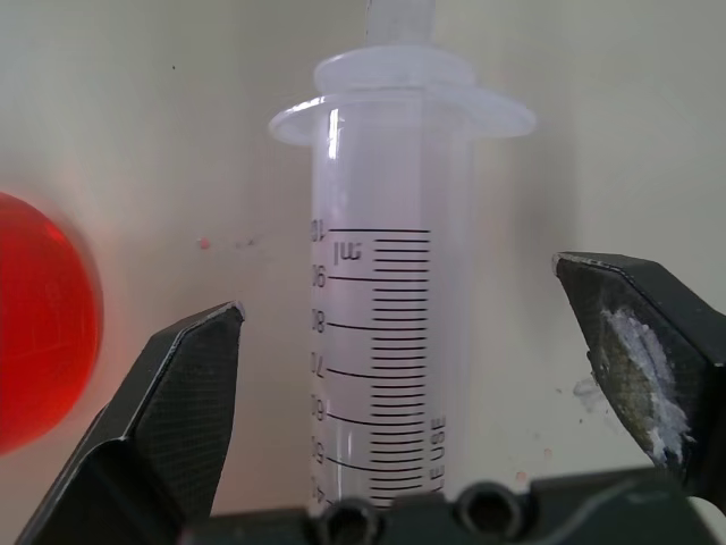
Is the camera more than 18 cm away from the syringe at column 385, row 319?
No.
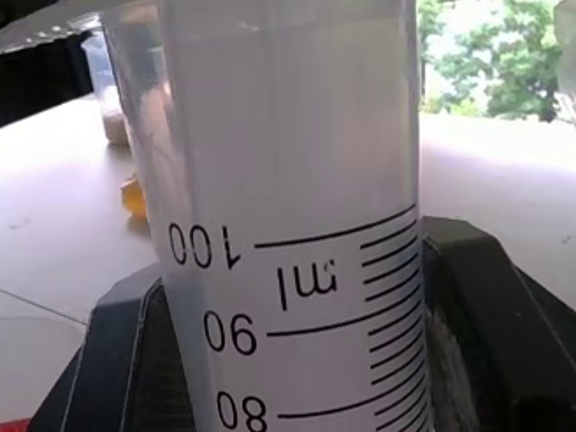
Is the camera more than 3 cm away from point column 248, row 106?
Yes.
